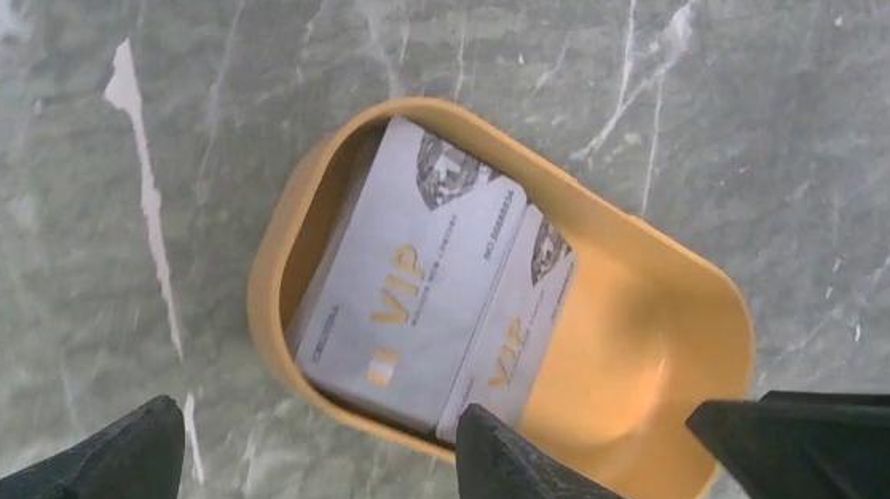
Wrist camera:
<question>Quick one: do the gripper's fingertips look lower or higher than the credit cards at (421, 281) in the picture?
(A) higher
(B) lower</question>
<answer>(B)</answer>
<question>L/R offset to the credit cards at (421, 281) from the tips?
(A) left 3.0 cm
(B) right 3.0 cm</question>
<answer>(B)</answer>
